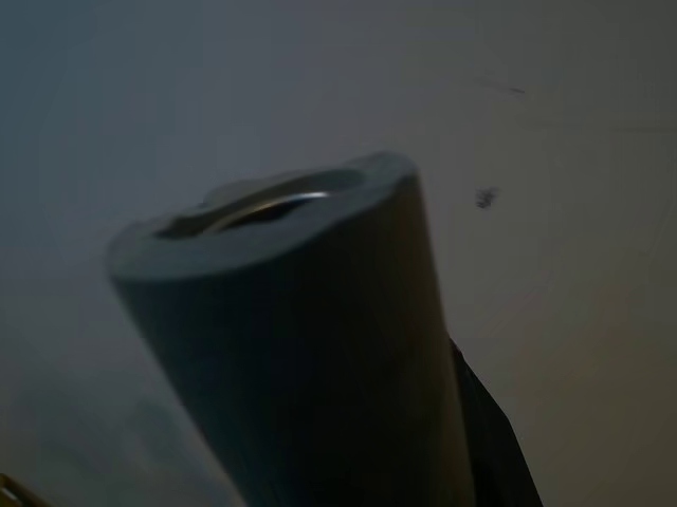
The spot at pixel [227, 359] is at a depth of 6.8 cm.
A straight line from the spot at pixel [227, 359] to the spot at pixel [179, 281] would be 1.7 cm long.
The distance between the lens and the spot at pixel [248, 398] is 6.6 cm.
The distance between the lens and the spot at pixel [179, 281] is 7.5 cm.
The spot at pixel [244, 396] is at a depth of 6.6 cm.
